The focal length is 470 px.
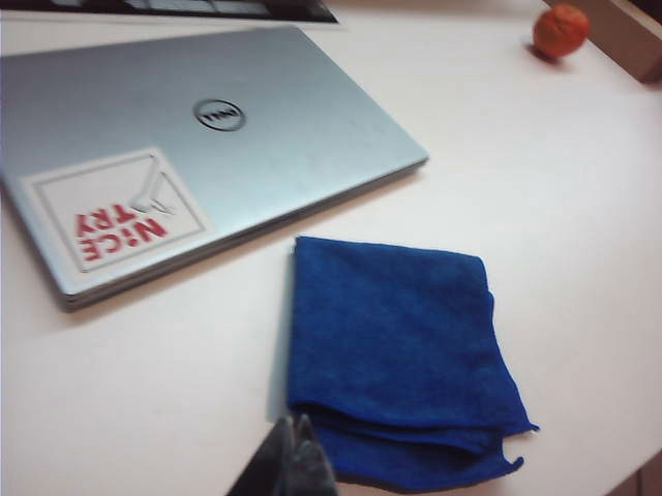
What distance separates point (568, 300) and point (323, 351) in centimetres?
24.2

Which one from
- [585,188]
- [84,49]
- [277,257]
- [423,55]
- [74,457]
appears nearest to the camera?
[74,457]

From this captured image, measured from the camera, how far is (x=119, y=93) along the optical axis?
379mm

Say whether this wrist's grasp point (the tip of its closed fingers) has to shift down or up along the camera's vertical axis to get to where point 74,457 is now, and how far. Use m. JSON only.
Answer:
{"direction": "down", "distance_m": 0.064}

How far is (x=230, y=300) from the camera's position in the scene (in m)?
0.310

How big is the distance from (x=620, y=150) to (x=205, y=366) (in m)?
0.593

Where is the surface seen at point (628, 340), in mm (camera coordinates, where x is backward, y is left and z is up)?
(-396, -242, -77)

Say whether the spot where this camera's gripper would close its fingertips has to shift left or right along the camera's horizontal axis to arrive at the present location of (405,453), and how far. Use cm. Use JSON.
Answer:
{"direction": "right", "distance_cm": 4.7}

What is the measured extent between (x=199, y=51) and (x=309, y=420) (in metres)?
0.360

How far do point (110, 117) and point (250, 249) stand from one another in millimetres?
150

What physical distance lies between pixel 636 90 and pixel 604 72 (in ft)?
0.192

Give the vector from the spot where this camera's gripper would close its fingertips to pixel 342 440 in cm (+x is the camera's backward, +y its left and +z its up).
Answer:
(-17.1, -1.1, -7.0)

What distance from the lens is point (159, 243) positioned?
0.986 ft

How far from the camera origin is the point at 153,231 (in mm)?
305

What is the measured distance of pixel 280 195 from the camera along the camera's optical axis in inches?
14.17

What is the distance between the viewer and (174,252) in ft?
0.984

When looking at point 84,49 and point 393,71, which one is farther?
point 393,71

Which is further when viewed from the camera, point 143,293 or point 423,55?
point 423,55

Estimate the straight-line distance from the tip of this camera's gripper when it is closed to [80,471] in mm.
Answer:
190

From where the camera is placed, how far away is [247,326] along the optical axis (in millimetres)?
302

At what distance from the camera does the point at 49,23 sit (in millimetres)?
449

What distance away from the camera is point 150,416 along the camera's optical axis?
0.827 ft

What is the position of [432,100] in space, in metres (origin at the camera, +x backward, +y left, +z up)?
(-0.558, -0.110, 0.176)

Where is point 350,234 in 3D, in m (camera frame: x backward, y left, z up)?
(-0.380, -0.008, 0.012)

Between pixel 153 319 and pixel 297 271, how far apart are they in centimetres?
9.5

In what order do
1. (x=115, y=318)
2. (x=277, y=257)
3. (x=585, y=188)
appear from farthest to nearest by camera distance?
(x=585, y=188)
(x=277, y=257)
(x=115, y=318)

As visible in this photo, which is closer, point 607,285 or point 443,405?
point 443,405
